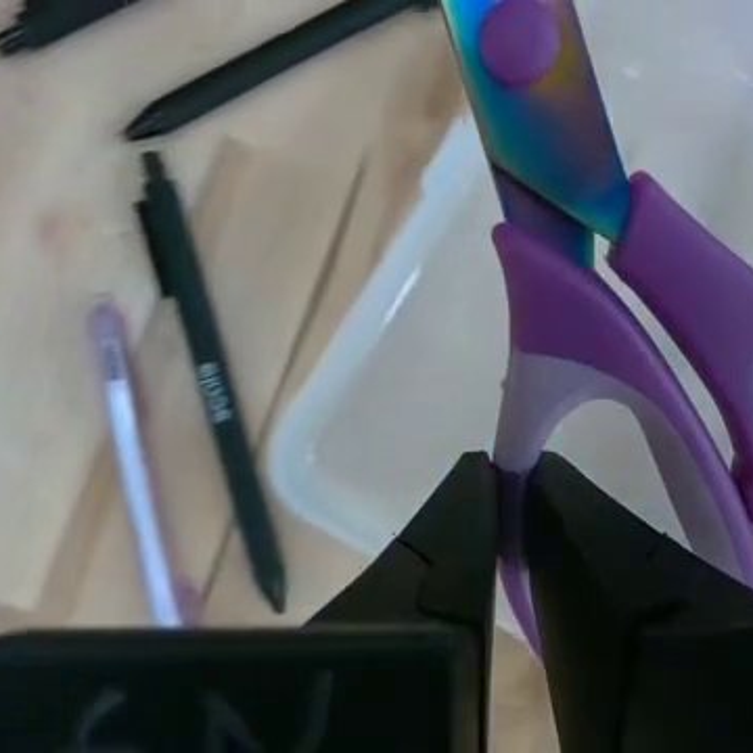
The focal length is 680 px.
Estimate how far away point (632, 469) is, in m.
0.238
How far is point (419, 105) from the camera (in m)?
0.226
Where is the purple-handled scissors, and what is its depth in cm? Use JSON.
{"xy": [672, 314], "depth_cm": 9.2}
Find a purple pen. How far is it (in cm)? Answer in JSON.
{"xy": [137, 482], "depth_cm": 20.0}
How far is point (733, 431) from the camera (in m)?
0.097
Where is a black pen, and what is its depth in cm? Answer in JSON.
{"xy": [222, 415], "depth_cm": 20.5}
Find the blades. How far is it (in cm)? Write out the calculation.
Position in the image: (538, 84)
Edge pixels: (479, 135), (599, 98)
Size in pixels = √((599 - 479)² + (135 - 98)²) = 126 px
Real size ≈ 1.6 cm
Distance = focal length · real size / size in pixels = 680 · 1.6 / 126 = 8.6 cm
